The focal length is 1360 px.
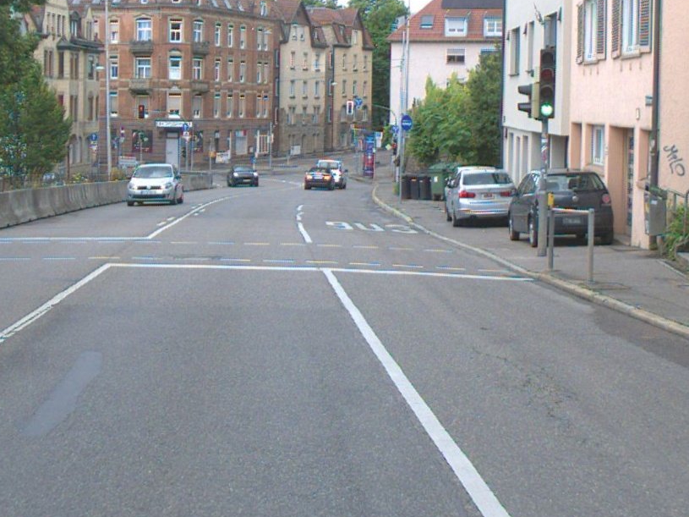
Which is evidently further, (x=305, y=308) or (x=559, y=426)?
(x=305, y=308)

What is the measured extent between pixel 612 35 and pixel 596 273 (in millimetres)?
10344

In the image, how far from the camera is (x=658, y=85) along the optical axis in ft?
78.9

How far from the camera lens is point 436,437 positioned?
800 cm

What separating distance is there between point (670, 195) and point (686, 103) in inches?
61.0

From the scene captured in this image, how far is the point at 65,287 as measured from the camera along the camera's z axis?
17.1 meters

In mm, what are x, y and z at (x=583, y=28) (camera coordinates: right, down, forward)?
(5510, -5042, 31335)

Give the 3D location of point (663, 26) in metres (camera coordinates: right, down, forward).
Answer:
(5.56, -3.85, 23.83)

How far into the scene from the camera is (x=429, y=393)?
31.6 feet

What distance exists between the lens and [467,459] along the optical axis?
7425mm

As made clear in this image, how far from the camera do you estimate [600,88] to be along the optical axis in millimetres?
29760

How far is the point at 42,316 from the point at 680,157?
1359cm

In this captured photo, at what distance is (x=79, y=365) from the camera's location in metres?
10.8

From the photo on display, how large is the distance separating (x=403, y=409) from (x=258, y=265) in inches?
507

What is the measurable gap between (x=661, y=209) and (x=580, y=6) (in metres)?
10.7

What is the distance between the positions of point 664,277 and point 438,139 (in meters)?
27.8

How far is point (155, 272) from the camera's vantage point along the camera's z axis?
775 inches

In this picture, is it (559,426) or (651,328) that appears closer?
(559,426)

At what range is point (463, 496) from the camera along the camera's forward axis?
261 inches

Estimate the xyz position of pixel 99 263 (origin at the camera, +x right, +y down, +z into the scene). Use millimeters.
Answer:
(-3797, 74, 21037)
